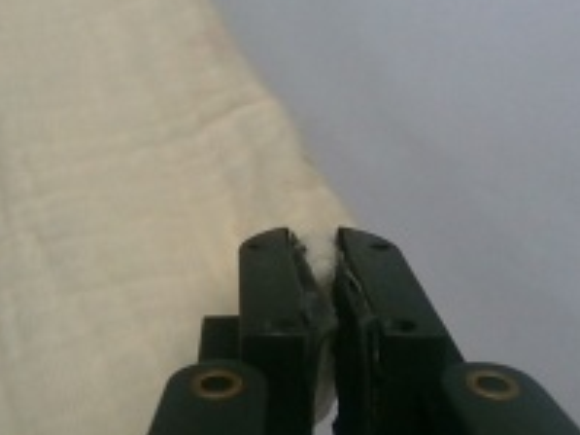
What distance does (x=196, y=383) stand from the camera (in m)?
0.07

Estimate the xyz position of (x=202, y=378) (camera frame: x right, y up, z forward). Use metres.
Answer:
(-0.010, -0.018, 0.069)

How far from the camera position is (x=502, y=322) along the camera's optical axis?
19.9 cm

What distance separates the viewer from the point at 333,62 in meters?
0.28

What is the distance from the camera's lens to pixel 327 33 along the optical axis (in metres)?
0.29

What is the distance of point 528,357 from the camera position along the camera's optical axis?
7.55 inches

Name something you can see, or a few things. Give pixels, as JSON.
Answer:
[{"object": "cloth", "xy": [91, 170]}]

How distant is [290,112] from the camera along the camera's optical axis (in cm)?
26.3

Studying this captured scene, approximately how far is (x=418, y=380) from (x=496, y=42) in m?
0.23

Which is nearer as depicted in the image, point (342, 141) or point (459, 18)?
point (342, 141)

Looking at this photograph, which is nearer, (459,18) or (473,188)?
(473,188)

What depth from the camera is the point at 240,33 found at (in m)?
0.30

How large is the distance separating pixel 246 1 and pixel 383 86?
90mm

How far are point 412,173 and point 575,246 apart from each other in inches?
2.37

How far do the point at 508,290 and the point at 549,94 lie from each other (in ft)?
0.29

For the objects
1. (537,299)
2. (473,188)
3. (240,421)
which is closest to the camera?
(240,421)

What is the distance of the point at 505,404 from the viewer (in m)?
0.07

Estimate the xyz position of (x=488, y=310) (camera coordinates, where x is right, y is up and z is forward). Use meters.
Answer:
(0.062, -0.030, 0.202)
